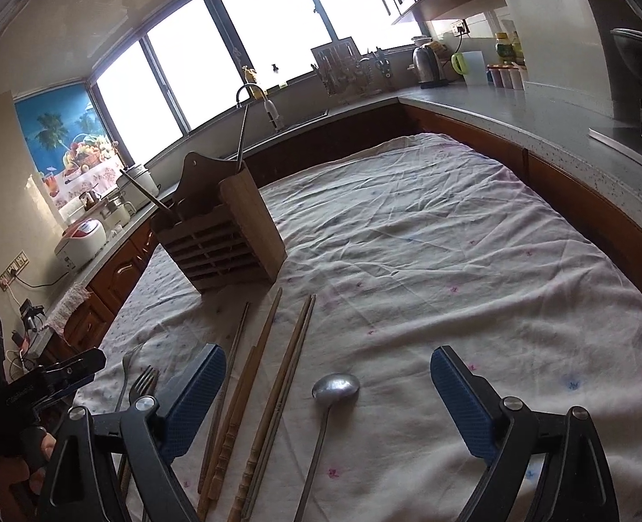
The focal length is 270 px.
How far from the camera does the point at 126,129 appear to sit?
5.814 feet

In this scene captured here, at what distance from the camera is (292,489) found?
0.134 metres

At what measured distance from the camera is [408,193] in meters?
0.383

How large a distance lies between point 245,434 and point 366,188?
0.398 m

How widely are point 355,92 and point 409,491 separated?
171.8cm

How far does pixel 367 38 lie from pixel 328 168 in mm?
1600

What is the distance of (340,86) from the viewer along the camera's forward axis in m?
1.354

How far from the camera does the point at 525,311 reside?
0.165 meters

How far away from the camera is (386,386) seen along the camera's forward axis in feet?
0.574

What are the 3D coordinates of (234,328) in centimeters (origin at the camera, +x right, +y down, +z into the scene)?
(-9.8, 7.6, 29.2)

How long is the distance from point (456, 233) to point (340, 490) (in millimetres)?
264

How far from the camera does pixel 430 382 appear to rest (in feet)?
0.537

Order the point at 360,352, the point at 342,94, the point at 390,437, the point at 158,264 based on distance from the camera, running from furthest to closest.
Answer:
the point at 342,94 > the point at 158,264 > the point at 360,352 > the point at 390,437

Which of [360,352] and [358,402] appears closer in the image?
[358,402]

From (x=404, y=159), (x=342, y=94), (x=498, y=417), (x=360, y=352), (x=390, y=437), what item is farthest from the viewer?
(x=342, y=94)

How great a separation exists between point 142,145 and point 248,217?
2.380 metres

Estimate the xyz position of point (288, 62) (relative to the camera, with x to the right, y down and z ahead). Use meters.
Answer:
(-0.231, -1.383, 1.530)

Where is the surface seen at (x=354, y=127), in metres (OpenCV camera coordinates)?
(0.150, -0.619, 1.159)

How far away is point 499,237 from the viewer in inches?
9.37

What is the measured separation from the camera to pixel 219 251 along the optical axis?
12.68 inches

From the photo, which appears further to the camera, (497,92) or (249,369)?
(497,92)

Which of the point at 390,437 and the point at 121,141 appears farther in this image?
the point at 121,141

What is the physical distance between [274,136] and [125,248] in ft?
3.033
